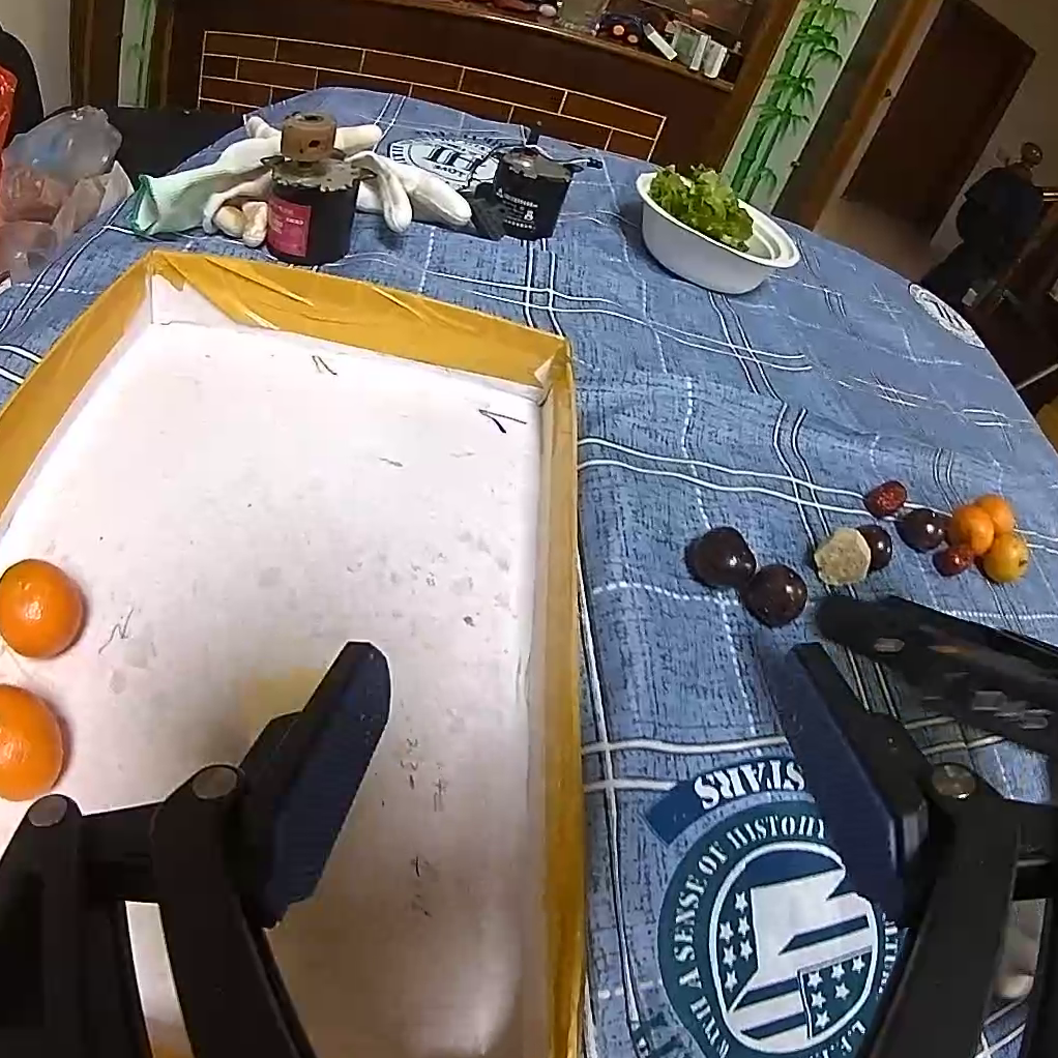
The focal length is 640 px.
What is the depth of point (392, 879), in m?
0.16
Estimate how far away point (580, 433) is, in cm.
31.8
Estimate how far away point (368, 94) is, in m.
0.59
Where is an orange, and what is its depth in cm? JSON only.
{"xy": [50, 633], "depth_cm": 14.8}
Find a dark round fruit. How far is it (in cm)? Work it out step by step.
Location: (723, 562)
Endpoints: (704, 533), (737, 588)
Span in pixels = √((737 - 704)² + (588 - 533)²) = 64 px
Actual span ≈ 2.9 cm
Depth = focal length × actual span / span in pixels = 640 × 2.9 / 64 = 29.0 cm
